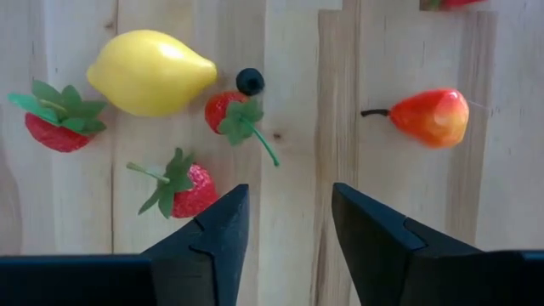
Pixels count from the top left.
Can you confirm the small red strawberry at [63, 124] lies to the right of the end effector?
no
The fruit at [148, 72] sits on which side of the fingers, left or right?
left
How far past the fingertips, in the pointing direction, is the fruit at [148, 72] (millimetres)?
41 millimetres
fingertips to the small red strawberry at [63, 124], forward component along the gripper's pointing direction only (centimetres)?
4.1 centimetres
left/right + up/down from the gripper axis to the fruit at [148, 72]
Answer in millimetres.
left 69 millimetres, up 45 millimetres
